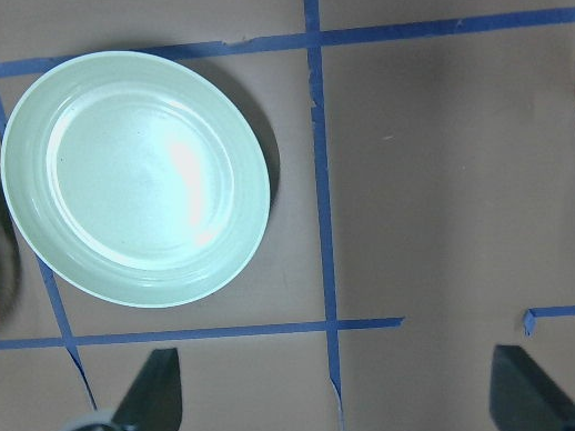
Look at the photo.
Question: quick check: the plate at 132,178 left or right of the tool tip
1: left
2: right
Answer: 1: left

Question: In the direction the gripper is pointing, how far off is the plate at 132,178?
1: 0.403 meters
2: 0.244 meters
3: 0.666 meters
4: 0.147 meters
Answer: 2: 0.244 meters

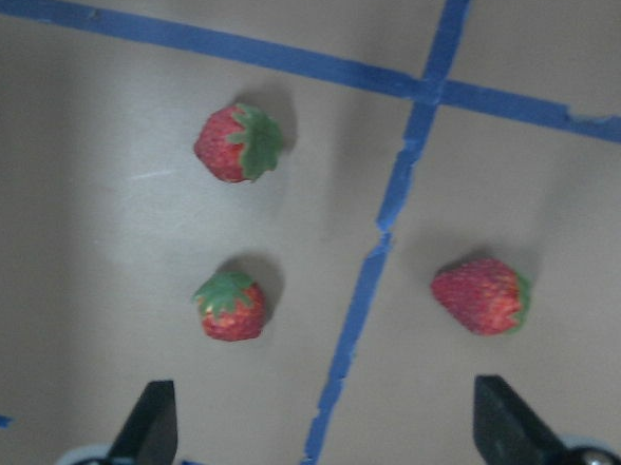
Question: quick check: the strawberries at 239,143 left or right of the tool tip
1: left
2: right
Answer: 1: left

Question: In the direction the gripper is pointing, how far off is the strawberries at 239,143?
1: 0.016 meters
2: 0.009 meters
3: 0.027 meters
4: 0.005 meters
Answer: 3: 0.027 meters

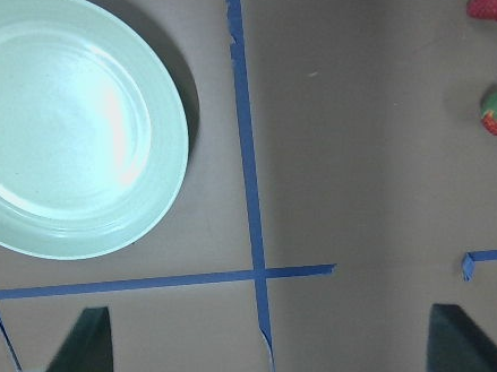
Question: quick check: the plate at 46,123 left or right of the tool tip
1: right
2: left
Answer: 2: left

Question: In the direction the gripper is pointing, how far off is the plate?
1: 0.343 meters
2: 0.230 meters
3: 0.154 meters
4: 0.104 meters
Answer: 2: 0.230 meters

